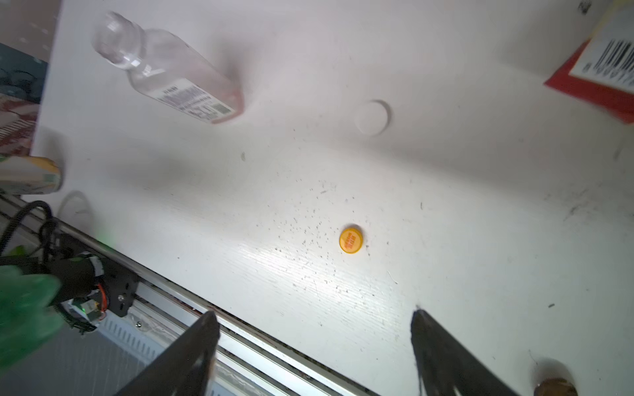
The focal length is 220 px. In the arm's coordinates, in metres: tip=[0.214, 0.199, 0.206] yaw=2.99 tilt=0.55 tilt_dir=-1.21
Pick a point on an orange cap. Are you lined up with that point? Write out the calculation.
Orange cap: pixel (350, 239)
Where the gripper would land: (360, 240)
Offset right in the image ~ -0.012 m
Offset up in the image ~ 0.001 m
Image right, in the arm's axes = (cos(yaw), sin(yaw)) = (cos(2.99), sin(2.99)) = (-0.989, 0.151)
Image up, in the arm's axes = (-sin(yaw), cos(yaw)) = (-0.151, -0.989)
Move = offset right * image right + offset up * image up = -0.012 * (-0.989, 0.151) + 0.001 * (-0.151, -0.989) = (0.012, -0.003) m
Goal = tip + move = (0.214, 0.199) + (0.012, -0.003) = (0.226, 0.196) m
Distance to move = sqrt(0.012**2 + (-0.003)**2) = 0.012 m
Lined up (within 0.02 m)? 0.012 < 0.02, so yes
